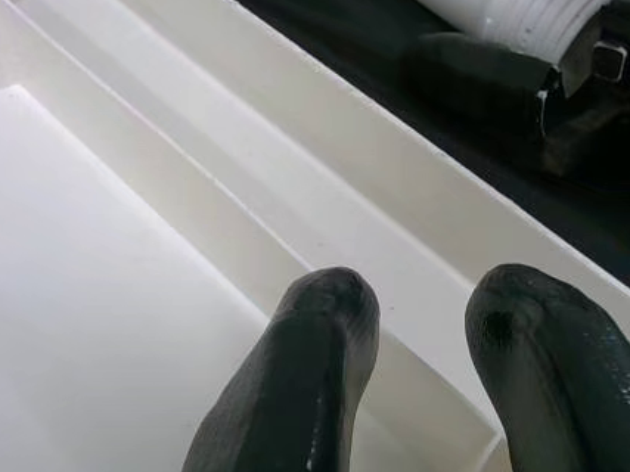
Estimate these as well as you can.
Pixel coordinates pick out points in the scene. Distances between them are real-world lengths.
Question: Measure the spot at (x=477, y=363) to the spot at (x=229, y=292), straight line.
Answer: About 9 cm

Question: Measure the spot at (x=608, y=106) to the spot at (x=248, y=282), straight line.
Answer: About 13 cm

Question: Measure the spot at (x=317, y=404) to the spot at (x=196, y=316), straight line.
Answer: About 10 cm

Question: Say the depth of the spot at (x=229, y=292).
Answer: About 17 cm

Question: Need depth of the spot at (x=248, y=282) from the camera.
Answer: About 16 cm

